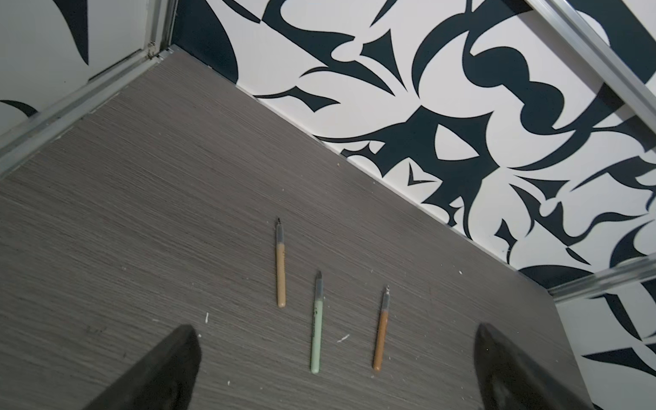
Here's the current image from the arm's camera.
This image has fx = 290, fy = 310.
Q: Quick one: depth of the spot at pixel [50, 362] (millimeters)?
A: 262
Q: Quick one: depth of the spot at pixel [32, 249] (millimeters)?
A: 287
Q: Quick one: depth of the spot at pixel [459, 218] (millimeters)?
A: 739
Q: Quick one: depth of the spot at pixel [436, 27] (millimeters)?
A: 451
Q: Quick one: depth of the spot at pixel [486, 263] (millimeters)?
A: 730
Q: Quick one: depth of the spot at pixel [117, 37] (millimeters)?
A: 443
